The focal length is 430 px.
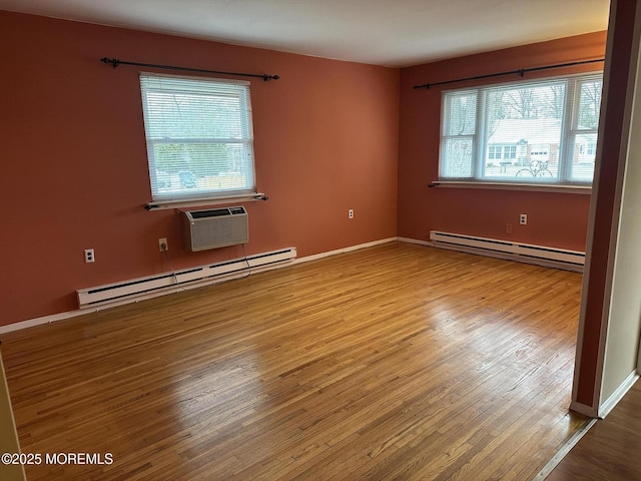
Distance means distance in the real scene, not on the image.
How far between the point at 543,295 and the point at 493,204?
1585mm

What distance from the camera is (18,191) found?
10.9 ft

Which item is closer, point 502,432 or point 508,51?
point 502,432

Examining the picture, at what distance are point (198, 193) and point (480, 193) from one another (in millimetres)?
3349

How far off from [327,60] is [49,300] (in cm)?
386

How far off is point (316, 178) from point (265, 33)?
1.82 meters

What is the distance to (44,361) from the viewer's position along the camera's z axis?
289cm

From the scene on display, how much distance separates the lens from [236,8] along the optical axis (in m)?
3.23

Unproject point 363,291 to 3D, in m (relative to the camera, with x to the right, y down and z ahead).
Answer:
(0.41, 0.49, 4.16)

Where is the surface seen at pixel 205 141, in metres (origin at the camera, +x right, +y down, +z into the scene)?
(-1.14, -0.98, 4.27)

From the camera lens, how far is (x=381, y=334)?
316 cm

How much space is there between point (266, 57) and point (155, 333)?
3057 mm

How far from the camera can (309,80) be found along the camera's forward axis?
5023 millimetres

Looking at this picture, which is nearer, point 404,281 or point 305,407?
point 305,407

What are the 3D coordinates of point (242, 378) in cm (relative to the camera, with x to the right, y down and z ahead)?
(-47, 83, 259)

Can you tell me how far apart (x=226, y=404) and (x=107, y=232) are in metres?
2.24

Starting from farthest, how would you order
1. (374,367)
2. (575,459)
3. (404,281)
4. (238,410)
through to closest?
(404,281) > (374,367) > (238,410) > (575,459)

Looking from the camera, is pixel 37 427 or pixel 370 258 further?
pixel 370 258

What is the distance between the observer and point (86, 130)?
3596 mm

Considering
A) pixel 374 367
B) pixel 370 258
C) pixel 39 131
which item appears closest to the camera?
pixel 374 367

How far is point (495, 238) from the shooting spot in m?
5.28

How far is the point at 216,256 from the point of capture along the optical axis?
14.9 ft

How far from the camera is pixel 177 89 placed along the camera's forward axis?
4.05 m
